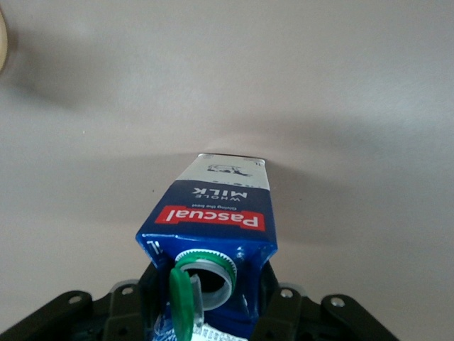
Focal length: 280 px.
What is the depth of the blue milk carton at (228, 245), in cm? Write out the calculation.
Actual span ≈ 6.3 cm
Opposite edges: (140, 244), (276, 246)
Span in pixels = √((276 − 140)² + (246 − 244)²) = 136 px
Depth = focal length × actual span / span in pixels = 280 × 6.3 / 136 = 13.0 cm
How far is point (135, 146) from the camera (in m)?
0.316
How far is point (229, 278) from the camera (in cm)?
12.7
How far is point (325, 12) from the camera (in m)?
0.280
